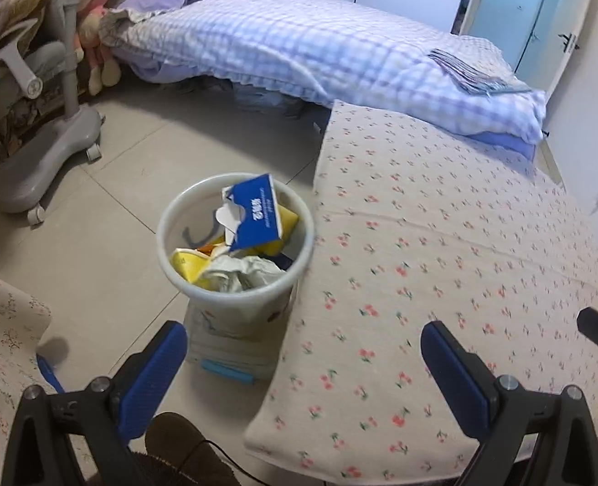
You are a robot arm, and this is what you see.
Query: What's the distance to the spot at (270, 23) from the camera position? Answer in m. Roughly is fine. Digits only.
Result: 0.61
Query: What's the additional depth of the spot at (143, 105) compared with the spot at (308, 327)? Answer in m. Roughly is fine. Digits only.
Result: 0.78
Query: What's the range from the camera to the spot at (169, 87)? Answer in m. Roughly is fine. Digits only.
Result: 1.09
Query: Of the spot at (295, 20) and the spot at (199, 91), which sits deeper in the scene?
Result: spot at (199, 91)
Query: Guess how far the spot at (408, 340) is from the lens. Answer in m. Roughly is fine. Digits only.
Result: 0.25
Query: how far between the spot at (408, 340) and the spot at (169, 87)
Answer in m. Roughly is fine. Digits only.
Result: 1.40
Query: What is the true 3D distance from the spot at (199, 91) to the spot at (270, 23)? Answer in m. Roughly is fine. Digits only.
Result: 0.64
